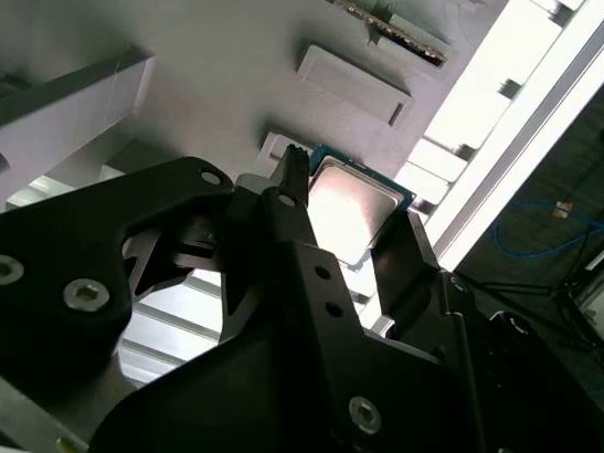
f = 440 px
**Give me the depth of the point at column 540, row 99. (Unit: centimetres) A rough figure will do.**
23 centimetres.

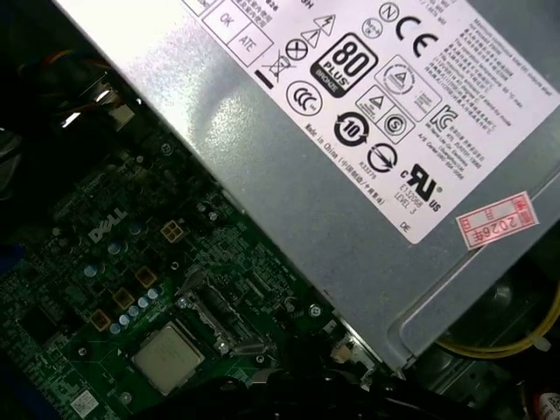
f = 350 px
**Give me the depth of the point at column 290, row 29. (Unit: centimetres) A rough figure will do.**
7 centimetres.

